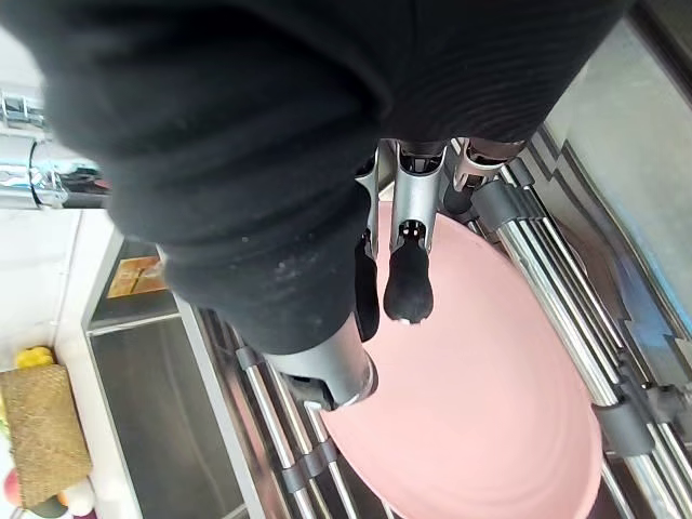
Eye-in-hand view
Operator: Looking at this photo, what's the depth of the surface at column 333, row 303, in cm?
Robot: 6.3 cm
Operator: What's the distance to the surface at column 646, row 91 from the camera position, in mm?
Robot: 120 mm
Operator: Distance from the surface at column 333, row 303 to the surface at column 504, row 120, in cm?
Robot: 5.9 cm
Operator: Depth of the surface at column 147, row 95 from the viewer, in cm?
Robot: 3.7 cm
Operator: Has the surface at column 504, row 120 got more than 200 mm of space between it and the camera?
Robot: No
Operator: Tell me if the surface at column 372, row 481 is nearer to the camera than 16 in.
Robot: Yes
